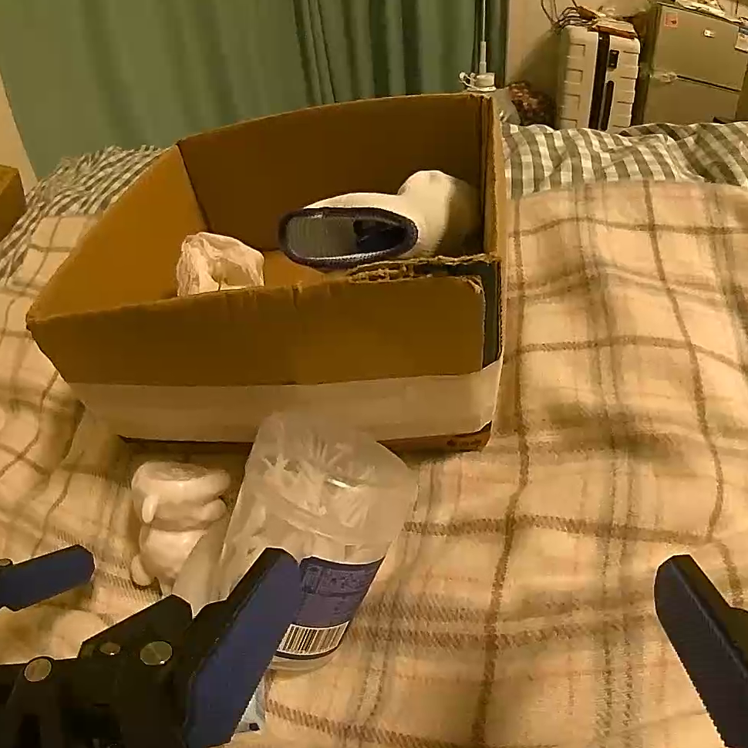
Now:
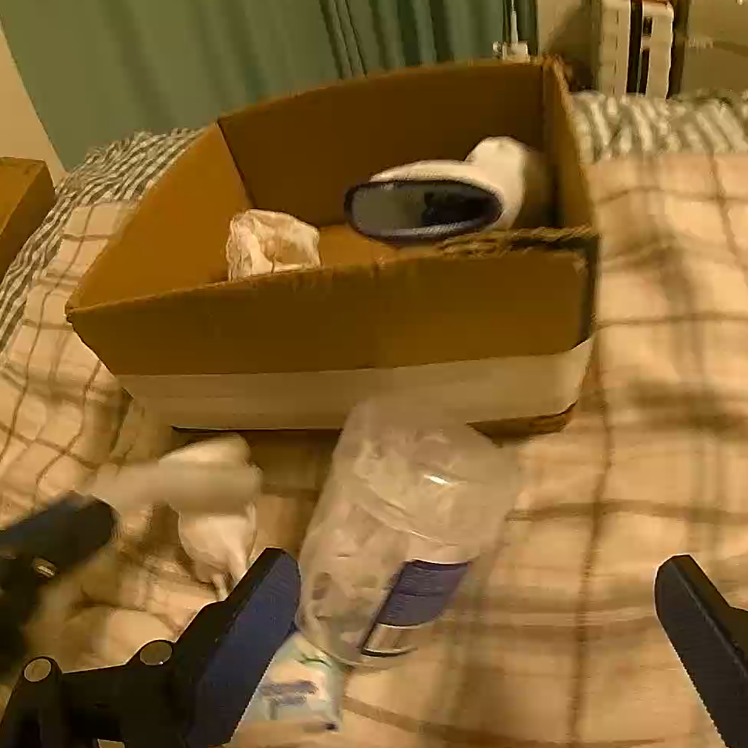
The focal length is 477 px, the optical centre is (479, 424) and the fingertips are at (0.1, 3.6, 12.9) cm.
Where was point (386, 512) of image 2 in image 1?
[296, 516]
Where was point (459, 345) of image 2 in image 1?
[372, 364]
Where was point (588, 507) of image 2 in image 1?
[502, 522]
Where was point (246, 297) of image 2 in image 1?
[182, 313]
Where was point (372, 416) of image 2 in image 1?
[284, 428]
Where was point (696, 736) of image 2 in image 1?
[600, 741]
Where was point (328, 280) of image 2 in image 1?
[253, 300]
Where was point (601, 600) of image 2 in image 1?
[510, 610]
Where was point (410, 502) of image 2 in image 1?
[318, 506]
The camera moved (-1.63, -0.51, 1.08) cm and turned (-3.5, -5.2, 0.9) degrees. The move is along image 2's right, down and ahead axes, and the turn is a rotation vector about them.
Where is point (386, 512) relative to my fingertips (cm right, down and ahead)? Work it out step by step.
Same point in image 1: (296, 516)
Lens distortion: too large to triangulate
Depth ≈ 14.3 cm
Right of the camera = (x - centre x) * depth / focal length = (386 - 479) * 14.3 / 477 = -2.8 cm
Down from the camera = (y - centre y) * depth / focal length = (512 - 424) * 14.3 / 477 = 2.6 cm
Offset = (right, down, depth) - fingertips = (-2.8, 2.6, 14.3) - (0.1, 3.6, 12.9) = (-2.9, -1.0, 1.4) cm
Between the fingers? no
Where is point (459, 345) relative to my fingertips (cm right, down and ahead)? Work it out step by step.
Same point in image 1: (372, 364)
Lens distortion: small
With the camera's turn undone = (372, 364) rotated by (3.5, 5.2, -0.9) degrees = (415, 337)
Shift in x = 415 - 459 = -44 px
Pixels from centre = 415 - 479 = -64 px
Depth = (focal length * move right - pixels from centre * move ahead) / shift = (477 * (-1.63) - (-64) * 1.08) / (-44) = (-777.51 - (-69.12)) / (-44) = -708.39 / (-44) = 16.1 cm
Right of the camera = (x - centre x) * depth / focal length = (459 - 479) * 16.1 / 477 = -0.7 cm
Down from the camera = (y - centre y) * depth / focal length = (345 - 424) * 16.1 / 477 = -2.7 cm
Offset = (right, down, depth) - fingertips = (-0.7, -2.7, 16.1) - (0.1, 3.6, 12.9) = (-0.8, -6.3, 3.2) cm
Between the fingers? no
